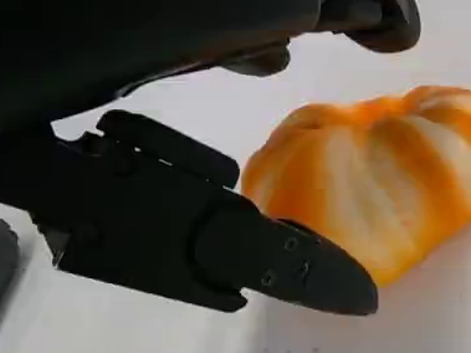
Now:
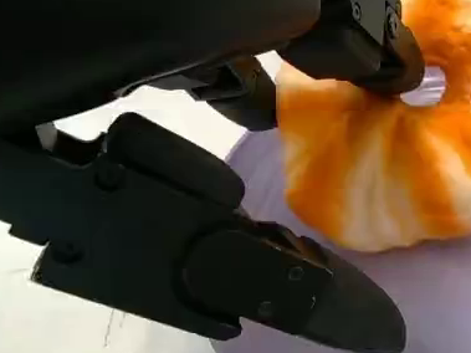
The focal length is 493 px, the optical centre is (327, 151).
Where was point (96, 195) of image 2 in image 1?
on the gripper
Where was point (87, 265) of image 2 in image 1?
on the gripper
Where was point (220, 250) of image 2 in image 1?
on the gripper
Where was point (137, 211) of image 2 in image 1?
on the gripper
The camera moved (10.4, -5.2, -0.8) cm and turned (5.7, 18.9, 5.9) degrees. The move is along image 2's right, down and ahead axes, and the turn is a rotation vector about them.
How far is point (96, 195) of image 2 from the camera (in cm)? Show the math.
Same point in image 1: it moves with the camera, so can't triangulate
Depth by eye ≈ 8.3 cm
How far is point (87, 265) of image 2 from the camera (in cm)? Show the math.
Same point in image 1: it moves with the camera, so can't triangulate
Depth by eye ≈ 8.4 cm
